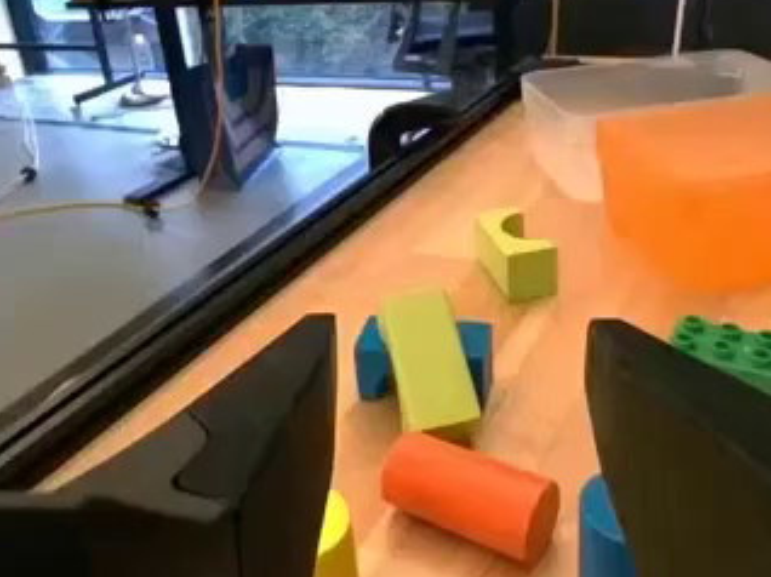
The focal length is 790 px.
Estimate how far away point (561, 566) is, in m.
0.275
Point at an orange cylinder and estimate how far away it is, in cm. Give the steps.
Pixel: (464, 490)
Endpoints: (389, 458), (552, 528)
Span in pixels = √((552 − 389)² + (528 − 458)²) = 177 px
Physical span ≈ 6.3 cm
Depth = focal length × physical span ÷ span in pixels = 790 × 6.3 ÷ 177 = 28.1 cm
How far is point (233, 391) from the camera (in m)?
0.079
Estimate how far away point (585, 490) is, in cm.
22.5
